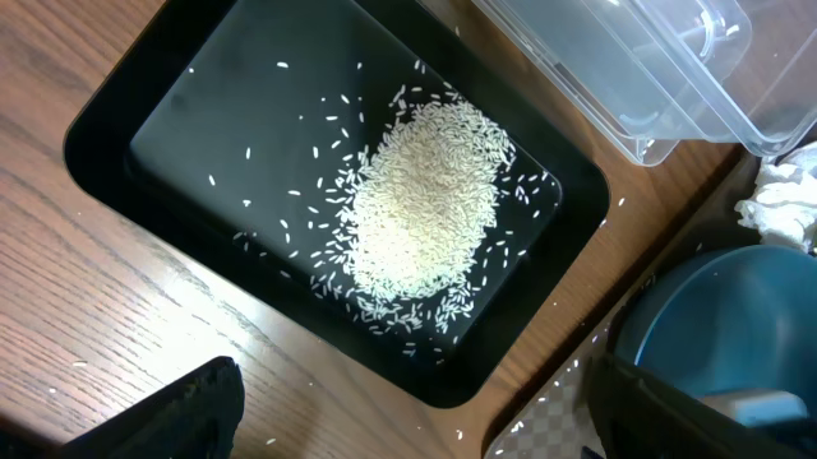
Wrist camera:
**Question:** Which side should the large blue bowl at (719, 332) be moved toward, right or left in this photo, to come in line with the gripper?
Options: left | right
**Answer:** left

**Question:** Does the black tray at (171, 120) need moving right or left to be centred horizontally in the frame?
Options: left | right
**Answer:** right

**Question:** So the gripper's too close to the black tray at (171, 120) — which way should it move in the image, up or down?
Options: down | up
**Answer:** down

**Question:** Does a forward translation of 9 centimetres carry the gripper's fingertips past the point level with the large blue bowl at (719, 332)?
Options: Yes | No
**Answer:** No

